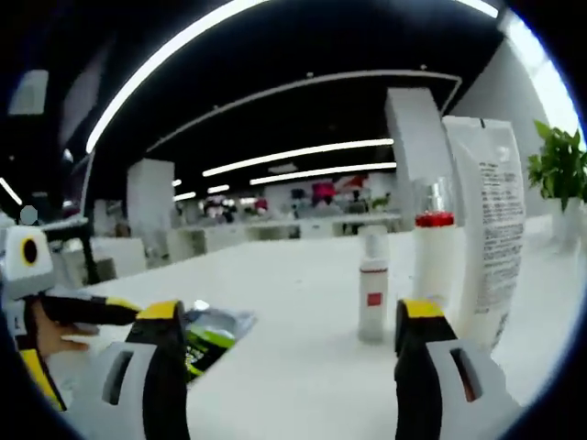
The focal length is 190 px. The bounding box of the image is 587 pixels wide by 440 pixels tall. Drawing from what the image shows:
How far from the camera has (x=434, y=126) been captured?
1.88 metres

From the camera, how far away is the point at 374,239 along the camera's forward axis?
0.17m

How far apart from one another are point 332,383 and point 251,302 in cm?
20.4

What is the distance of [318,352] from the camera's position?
0.529ft

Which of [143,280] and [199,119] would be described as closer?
[143,280]

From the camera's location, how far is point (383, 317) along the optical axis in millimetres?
158

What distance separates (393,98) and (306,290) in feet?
9.40

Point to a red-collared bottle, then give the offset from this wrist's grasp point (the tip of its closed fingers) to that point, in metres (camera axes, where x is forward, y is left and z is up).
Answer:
[435, 262], offset (0.008, -0.116, 0.016)

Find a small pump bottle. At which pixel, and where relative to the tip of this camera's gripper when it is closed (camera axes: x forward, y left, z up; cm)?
(372, 286), offset (3.3, -6.3, -0.7)

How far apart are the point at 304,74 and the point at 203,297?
2.75m

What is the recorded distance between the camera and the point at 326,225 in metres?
2.23

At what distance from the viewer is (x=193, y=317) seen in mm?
230

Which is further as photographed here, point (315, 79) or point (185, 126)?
point (185, 126)

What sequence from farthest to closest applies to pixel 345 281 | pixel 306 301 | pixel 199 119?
pixel 199 119 > pixel 345 281 > pixel 306 301

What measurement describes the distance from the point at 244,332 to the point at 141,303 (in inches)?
8.95

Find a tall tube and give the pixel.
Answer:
(488, 239)

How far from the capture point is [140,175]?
300.6 centimetres

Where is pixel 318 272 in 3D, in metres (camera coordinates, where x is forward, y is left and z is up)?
(0.426, -0.061, -0.122)

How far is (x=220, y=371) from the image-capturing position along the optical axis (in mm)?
131

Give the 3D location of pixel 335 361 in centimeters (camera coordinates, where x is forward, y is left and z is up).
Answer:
(14.3, -4.1, -13.4)
